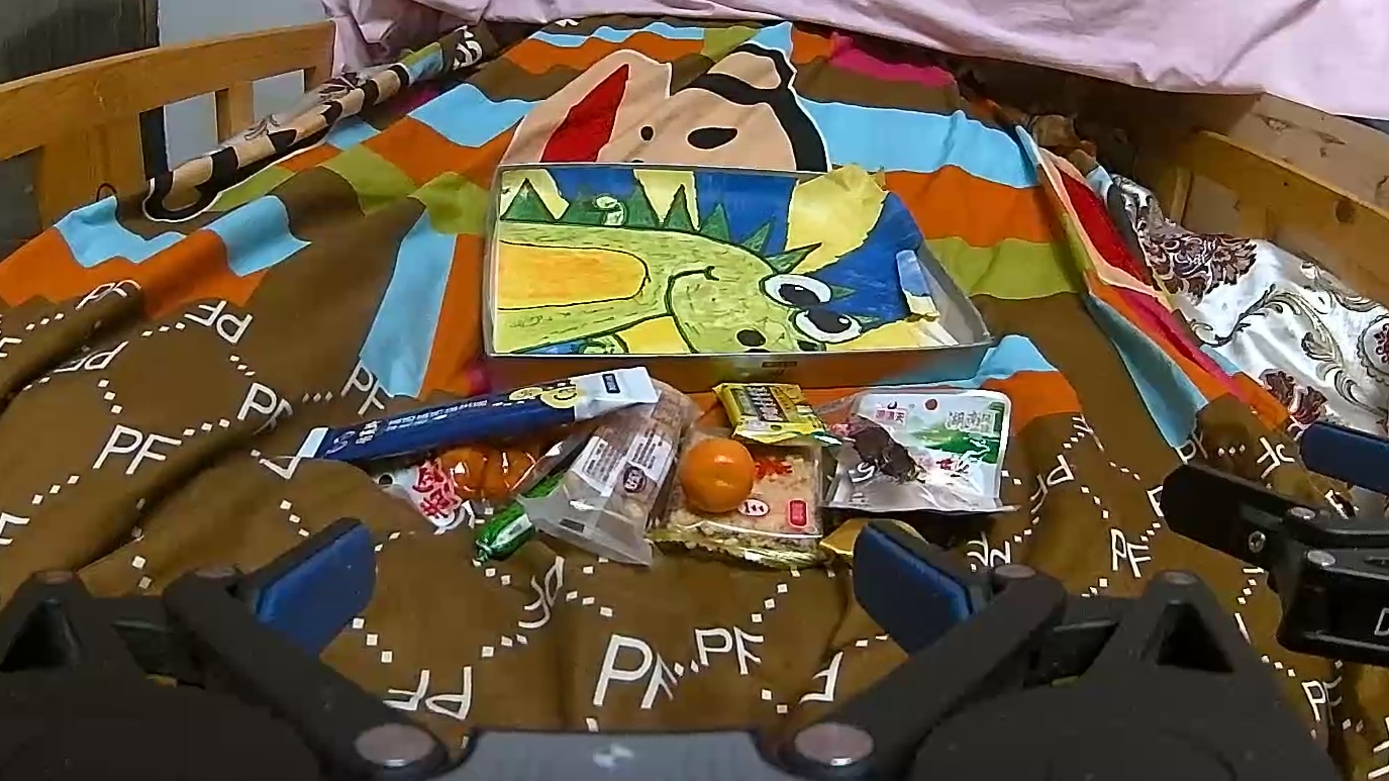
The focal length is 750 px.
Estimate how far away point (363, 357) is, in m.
0.409
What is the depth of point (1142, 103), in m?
0.795
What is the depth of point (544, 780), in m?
0.055
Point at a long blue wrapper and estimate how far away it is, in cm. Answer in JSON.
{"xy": [538, 408], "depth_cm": 34.7}
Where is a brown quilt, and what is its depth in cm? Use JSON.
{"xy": [106, 412], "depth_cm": 27.8}
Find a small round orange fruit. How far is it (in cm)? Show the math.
Pixel: (718, 467)
Edges: (679, 475), (755, 475)
Apparent size = 755 − 679 = 76 px
True size ≈ 3.4 cm
Distance from the camera = focal length × true size / apparent size = 750 × 3.4 / 76 = 33.6 cm
